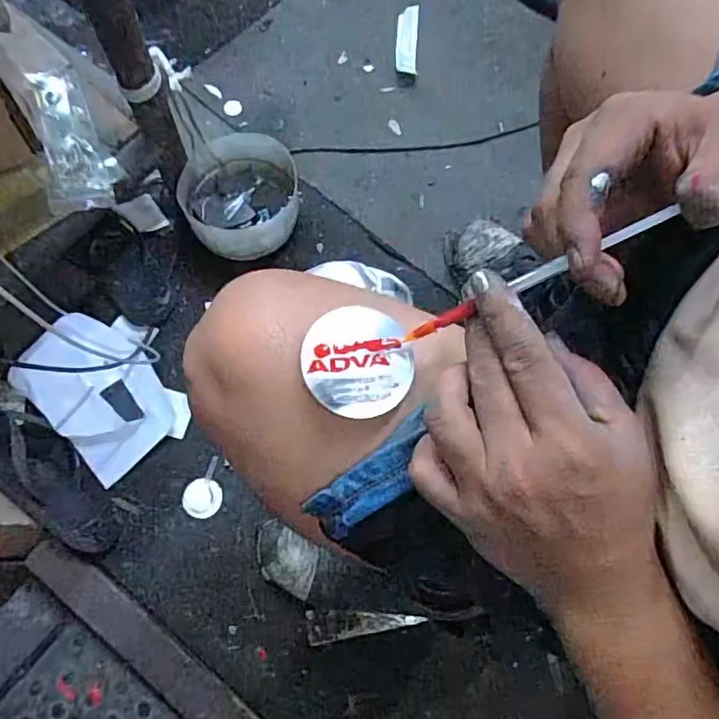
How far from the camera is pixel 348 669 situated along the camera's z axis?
0.652 m

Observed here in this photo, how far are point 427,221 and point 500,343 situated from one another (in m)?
0.609

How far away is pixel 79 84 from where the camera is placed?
27.34 inches

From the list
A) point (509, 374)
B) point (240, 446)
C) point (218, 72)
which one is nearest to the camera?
point (509, 374)

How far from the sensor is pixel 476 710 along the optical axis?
25.56 inches

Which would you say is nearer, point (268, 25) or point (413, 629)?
point (413, 629)

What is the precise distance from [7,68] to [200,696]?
74.7 centimetres

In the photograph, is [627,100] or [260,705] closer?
[627,100]

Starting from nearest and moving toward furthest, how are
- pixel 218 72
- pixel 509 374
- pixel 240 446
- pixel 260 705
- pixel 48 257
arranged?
pixel 509 374
pixel 240 446
pixel 260 705
pixel 48 257
pixel 218 72

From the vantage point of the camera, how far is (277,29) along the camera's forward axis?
91.7 cm

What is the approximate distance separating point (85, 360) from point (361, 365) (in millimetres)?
551

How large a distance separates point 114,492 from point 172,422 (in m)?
0.108

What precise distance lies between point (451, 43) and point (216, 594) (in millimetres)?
935

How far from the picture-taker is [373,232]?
0.820 meters

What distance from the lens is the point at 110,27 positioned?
1.812ft

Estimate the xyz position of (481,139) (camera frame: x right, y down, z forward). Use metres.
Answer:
(0.192, -0.346, 0.890)

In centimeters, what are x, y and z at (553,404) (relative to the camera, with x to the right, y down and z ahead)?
(8.2, 1.9, 24.0)

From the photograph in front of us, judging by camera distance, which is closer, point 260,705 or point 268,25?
point 260,705

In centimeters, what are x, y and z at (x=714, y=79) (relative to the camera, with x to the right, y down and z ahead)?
(24.3, -19.1, 38.7)

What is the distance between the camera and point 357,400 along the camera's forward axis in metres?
0.283

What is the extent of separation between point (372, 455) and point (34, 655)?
579 millimetres

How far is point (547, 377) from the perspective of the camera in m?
0.242

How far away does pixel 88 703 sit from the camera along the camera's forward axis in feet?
2.052
